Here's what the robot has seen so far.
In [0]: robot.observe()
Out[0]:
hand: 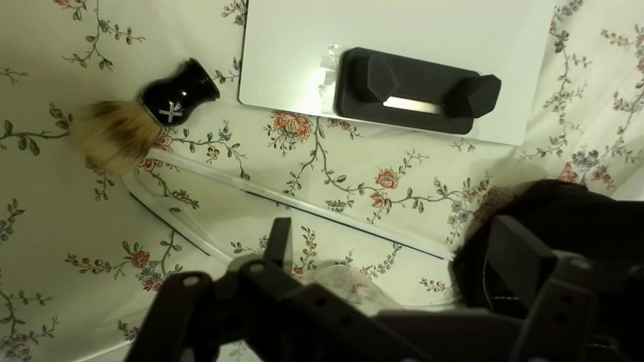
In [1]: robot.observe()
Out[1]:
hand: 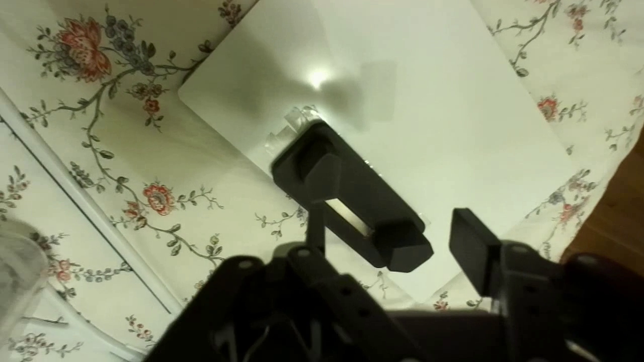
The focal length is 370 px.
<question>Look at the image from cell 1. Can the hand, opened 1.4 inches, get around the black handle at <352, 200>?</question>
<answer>no</answer>
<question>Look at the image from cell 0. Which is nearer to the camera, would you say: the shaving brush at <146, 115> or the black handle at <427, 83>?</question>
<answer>the shaving brush</answer>
